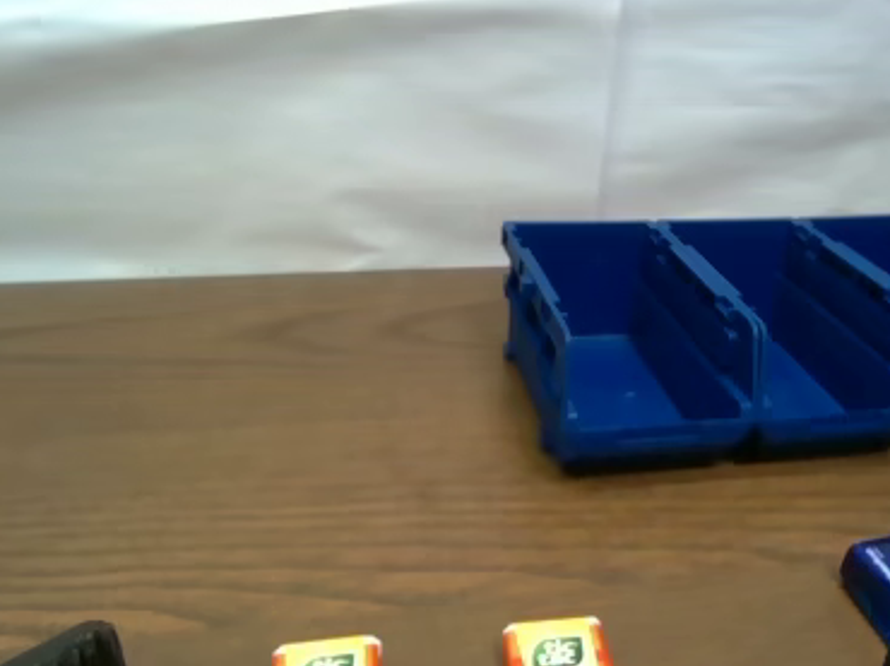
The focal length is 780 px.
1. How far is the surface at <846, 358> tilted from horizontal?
89°
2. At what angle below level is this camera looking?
28°
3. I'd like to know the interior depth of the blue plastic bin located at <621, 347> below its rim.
7.7 centimeters
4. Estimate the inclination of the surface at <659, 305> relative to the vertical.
4°
